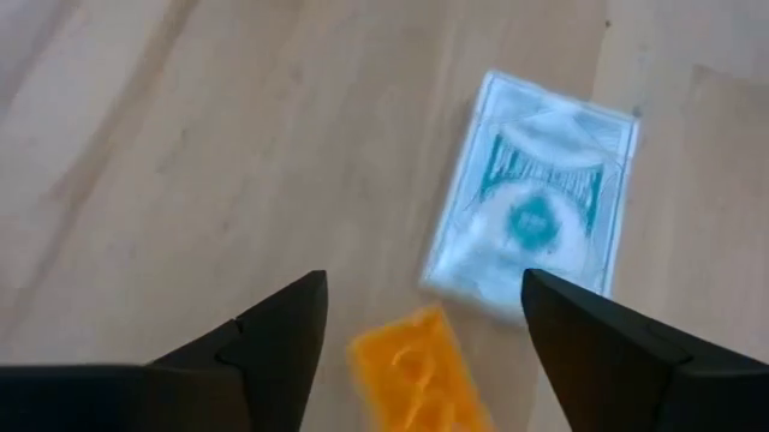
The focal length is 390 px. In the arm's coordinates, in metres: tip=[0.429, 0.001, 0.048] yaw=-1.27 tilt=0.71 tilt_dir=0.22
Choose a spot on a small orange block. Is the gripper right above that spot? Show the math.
Small orange block: pixel (423, 372)
Where the gripper would land: (406, 304)
Gap right in the picture ~ 0.003 m
Gap up in the picture ~ -0.023 m
Picture right, in the arm's axes = (cos(yaw), sin(yaw)) = (cos(-1.27), sin(-1.27)) = (0.296, -0.955)
Picture up, in the arm's axes = (-sin(yaw), cos(yaw)) = (0.955, 0.296)
Move = gap right * picture right + gap up * picture up = 0.003 * (0.296, -0.955) + (-0.023) * (0.955, 0.296) = (-0.021, -0.010) m
Target = tip + move = (0.429, 0.001) + (-0.021, -0.010) = (0.408, -0.009) m
Length of the move = sqrt((-0.021)**2 + (-0.010)**2) = 0.023 m
Lined up (within 0.02 m)? 0.023 >= 0.02, so no
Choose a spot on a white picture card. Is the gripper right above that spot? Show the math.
White picture card: pixel (536, 216)
Where the gripper would land: (406, 304)
Gap right in the picture ~ 0.046 m
Gap up in the picture ~ 0.029 m
Picture right, in the arm's axes = (cos(yaw), sin(yaw)) = (cos(-1.27), sin(-1.27)) = (0.296, -0.955)
Picture up, in the arm's axes = (-sin(yaw), cos(yaw)) = (0.955, 0.296)
Move = gap right * picture right + gap up * picture up = 0.046 * (0.296, -0.955) + 0.029 * (0.955, 0.296) = (0.041, -0.035) m
Target = tip + move = (0.429, 0.001) + (0.041, -0.035) = (0.470, -0.034) m
Length of the move = sqrt(0.041**2 + (-0.035)**2) = 0.054 m
Lined up (within 0.02 m)? 0.054 >= 0.02, so no
